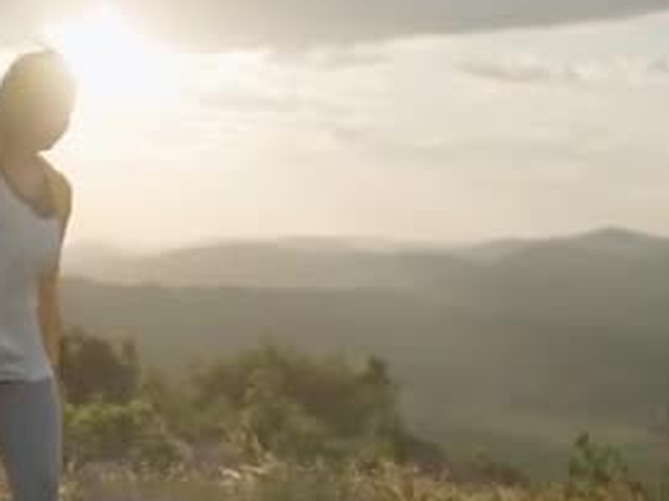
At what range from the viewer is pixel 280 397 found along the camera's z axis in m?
36.4

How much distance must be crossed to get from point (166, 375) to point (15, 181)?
29.6m

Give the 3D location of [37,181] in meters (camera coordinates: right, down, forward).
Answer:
(-1.12, -0.26, 5.58)

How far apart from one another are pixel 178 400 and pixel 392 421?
31.4 feet

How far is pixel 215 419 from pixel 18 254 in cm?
2075

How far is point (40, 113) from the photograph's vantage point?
541 centimetres

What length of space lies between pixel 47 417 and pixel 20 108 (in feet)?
3.73

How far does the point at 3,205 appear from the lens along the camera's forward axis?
5.37m

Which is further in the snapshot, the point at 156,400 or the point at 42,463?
the point at 156,400

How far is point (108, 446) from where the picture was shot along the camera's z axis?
466 inches

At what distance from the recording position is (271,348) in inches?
1643

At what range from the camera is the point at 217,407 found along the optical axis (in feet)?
112

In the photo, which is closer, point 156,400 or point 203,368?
point 156,400

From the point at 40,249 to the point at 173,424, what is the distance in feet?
48.1

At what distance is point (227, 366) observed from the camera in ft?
132

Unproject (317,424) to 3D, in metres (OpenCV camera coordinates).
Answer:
(-0.35, 3.57, 30.63)

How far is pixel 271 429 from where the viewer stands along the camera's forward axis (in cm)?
2626

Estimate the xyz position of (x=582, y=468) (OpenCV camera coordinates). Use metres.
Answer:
(2.83, 2.49, 17.26)

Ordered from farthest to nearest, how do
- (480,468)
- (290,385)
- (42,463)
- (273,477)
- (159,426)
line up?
(290,385) → (480,468) → (159,426) → (273,477) → (42,463)

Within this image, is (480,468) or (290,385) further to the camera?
(290,385)

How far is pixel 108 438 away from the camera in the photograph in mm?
11942

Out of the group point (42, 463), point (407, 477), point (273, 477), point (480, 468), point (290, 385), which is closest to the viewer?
point (42, 463)

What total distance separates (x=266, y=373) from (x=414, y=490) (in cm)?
2890
